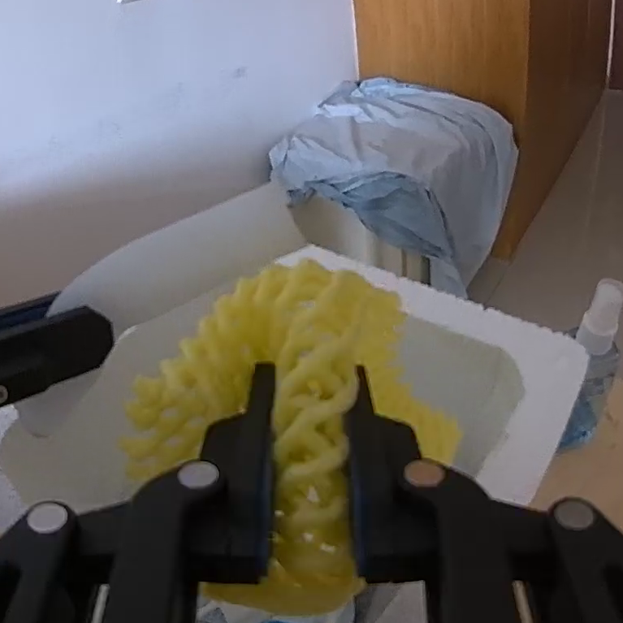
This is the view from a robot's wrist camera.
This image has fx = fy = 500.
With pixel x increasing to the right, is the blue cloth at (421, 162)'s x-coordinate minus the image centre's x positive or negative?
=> positive
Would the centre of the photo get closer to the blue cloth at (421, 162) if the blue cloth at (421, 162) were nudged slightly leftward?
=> yes
